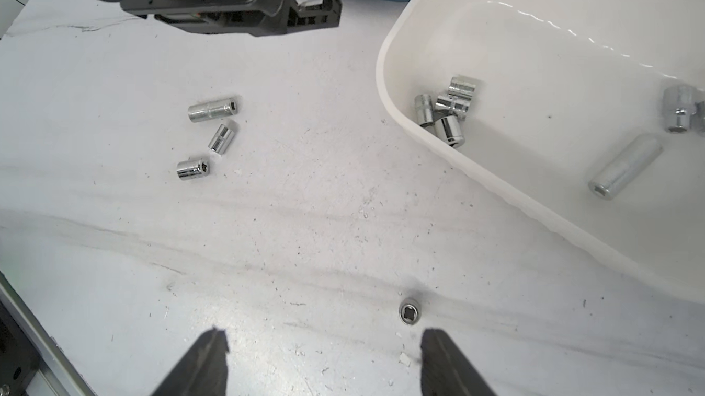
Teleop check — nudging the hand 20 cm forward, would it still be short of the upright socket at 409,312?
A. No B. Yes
A. No
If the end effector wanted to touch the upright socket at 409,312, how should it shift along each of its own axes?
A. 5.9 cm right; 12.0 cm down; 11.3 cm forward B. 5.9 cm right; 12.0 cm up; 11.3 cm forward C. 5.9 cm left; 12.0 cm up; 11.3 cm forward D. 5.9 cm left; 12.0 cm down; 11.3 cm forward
A. 5.9 cm right; 12.0 cm down; 11.3 cm forward
